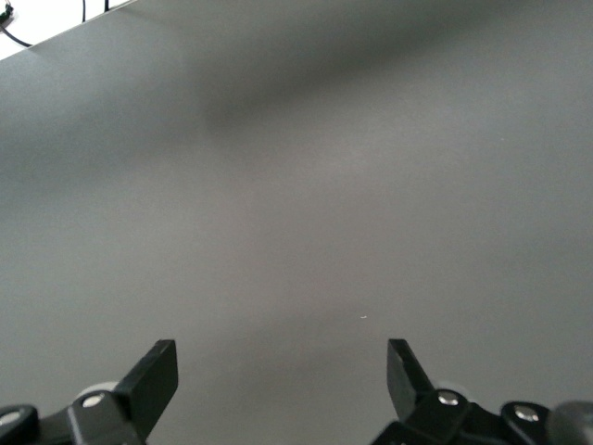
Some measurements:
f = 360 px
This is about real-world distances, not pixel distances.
[INFO] the spot at (x=132, y=31) to the spot at (x=459, y=238) dist: 51.8 cm
[INFO] depth to the spot at (x=132, y=31): 48.3 cm
[INFO] depth to the spot at (x=131, y=148): 48.7 cm
[INFO] farther from viewpoint the spot at (x=158, y=427) vs the spot at (x=132, y=393): the spot at (x=158, y=427)
[INFO] spatial distance the spot at (x=132, y=393) to the spot at (x=572, y=326): 53.2 cm
[INFO] the spot at (x=572, y=326) camera depth: 45.1 cm
